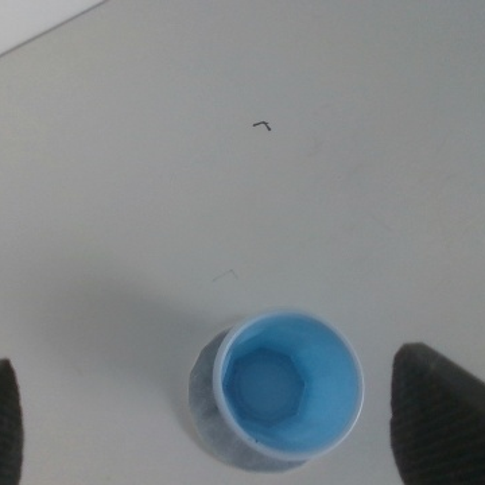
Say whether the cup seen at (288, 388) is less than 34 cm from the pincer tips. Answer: yes
